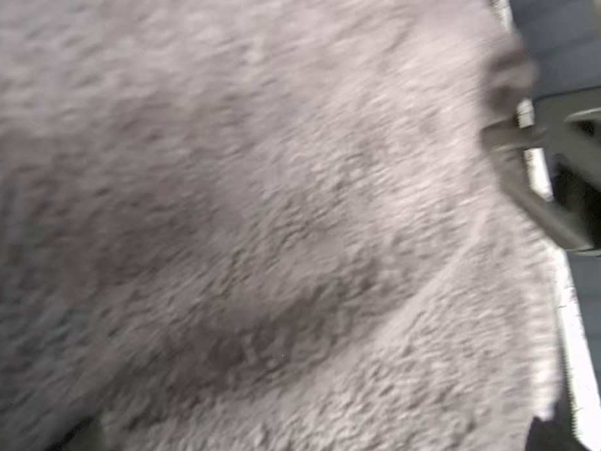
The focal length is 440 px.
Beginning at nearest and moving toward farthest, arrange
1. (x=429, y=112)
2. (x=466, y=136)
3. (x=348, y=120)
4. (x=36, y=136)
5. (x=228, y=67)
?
(x=36, y=136) < (x=228, y=67) < (x=348, y=120) < (x=429, y=112) < (x=466, y=136)

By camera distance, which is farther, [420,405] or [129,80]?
[420,405]

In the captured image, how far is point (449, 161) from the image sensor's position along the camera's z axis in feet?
0.615

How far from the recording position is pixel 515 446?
177 millimetres

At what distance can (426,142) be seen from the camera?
175 mm

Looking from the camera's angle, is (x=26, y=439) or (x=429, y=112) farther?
(x=429, y=112)

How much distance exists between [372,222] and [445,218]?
4.6 cm

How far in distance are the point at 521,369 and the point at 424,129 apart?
0.107 metres

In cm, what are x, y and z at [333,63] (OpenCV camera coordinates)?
(1.1, -4.8, 13.5)

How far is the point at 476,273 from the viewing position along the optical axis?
0.189m

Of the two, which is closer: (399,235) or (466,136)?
(399,235)

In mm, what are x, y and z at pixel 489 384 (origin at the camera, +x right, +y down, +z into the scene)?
(77, 60, 178)

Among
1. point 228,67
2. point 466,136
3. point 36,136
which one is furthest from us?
point 466,136

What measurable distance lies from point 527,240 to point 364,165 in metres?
0.122

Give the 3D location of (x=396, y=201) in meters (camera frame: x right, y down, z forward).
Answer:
(0.036, -0.009, 0.160)

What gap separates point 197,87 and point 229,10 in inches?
0.77

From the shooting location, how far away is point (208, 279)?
4.63 inches

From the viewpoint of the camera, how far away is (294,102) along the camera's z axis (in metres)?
0.125

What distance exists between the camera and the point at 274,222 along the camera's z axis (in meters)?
0.127

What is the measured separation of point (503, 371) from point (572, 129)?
0.097 meters

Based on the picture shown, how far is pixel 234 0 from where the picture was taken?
0.105m

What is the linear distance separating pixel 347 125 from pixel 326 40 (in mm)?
26

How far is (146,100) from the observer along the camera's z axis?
0.098 metres
